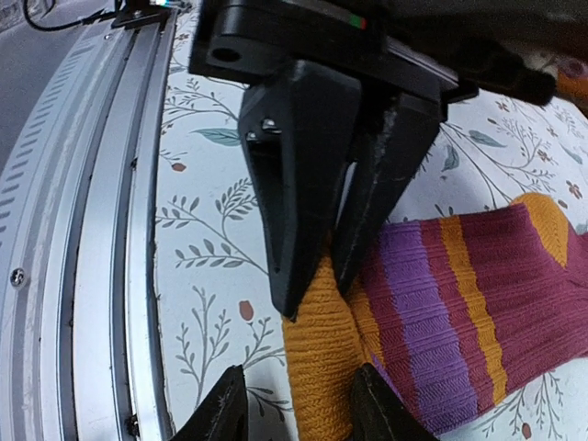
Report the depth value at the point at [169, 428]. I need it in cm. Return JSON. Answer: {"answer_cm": 9}
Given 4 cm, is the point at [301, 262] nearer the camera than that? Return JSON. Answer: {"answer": false}
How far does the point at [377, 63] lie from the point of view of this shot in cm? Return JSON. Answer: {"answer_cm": 8}
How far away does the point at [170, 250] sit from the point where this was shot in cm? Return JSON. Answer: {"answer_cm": 13}
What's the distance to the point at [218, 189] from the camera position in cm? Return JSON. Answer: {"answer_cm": 15}
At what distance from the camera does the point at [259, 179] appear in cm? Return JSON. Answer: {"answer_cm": 12}
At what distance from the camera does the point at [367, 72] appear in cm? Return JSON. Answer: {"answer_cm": 7}
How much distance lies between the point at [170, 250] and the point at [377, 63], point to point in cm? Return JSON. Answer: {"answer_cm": 11}
